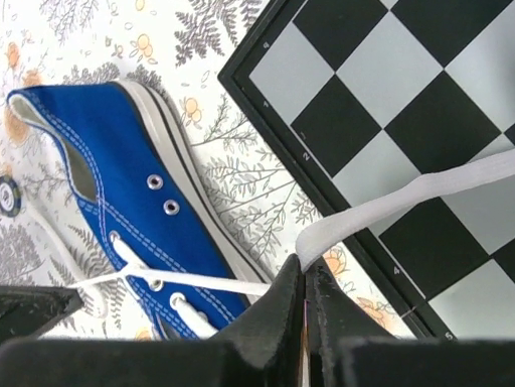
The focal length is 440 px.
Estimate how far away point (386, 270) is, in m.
0.207
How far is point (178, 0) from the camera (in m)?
0.270
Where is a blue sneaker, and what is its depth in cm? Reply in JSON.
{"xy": [111, 124], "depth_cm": 24.5}
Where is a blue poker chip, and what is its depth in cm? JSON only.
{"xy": [7, 189], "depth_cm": 40.5}
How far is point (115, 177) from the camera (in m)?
0.238
